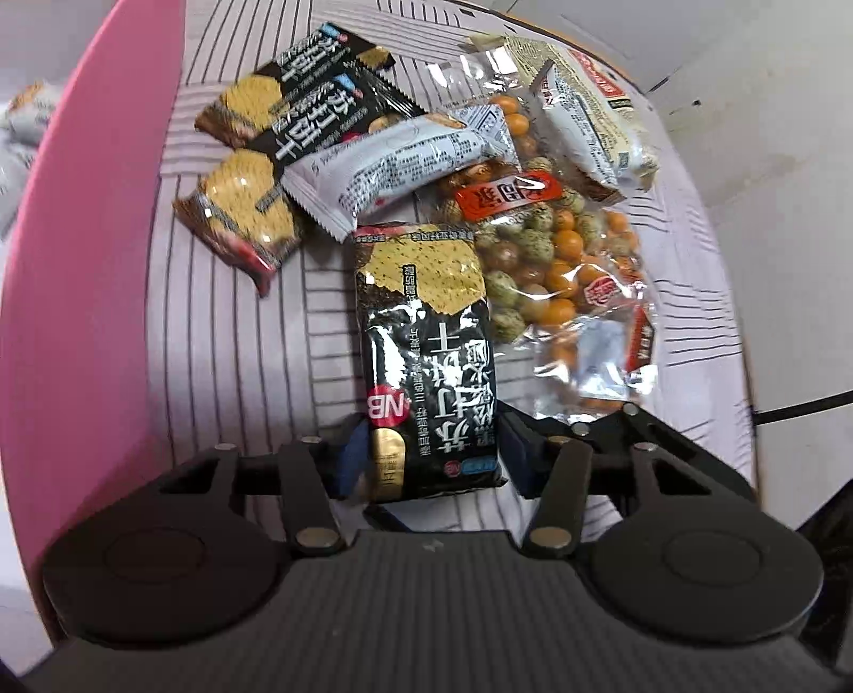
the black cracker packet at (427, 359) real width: 51 mm.
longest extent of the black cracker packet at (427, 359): 108 mm.
